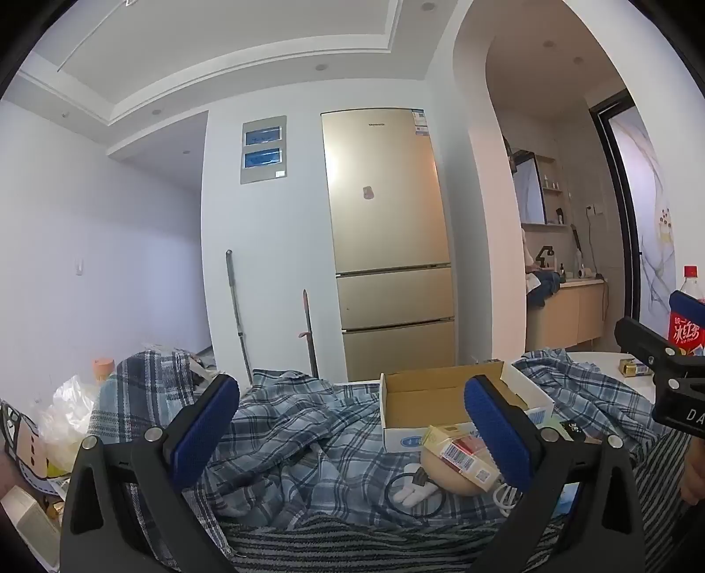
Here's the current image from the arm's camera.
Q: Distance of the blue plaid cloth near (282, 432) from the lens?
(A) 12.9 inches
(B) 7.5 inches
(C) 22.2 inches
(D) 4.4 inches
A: A
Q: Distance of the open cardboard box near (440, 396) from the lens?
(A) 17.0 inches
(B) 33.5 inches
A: A
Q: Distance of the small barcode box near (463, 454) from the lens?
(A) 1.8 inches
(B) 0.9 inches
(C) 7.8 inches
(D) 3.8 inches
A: C
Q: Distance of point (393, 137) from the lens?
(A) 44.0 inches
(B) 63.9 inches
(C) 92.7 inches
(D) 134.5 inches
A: A
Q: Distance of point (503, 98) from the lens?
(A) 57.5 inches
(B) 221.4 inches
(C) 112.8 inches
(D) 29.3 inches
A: A
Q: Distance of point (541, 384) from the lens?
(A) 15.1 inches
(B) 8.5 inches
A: A
